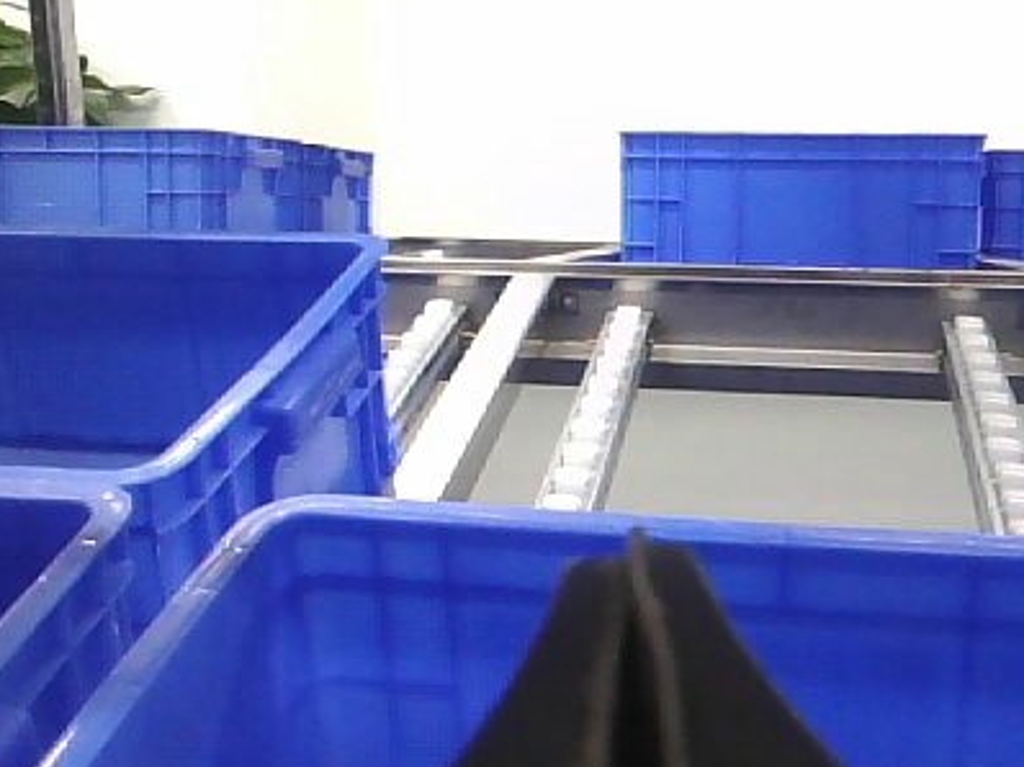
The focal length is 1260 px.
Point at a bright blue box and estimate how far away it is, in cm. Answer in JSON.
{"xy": [719, 199], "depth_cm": 152.4}
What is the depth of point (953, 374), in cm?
104.8
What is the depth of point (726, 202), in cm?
152.3
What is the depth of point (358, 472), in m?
0.785
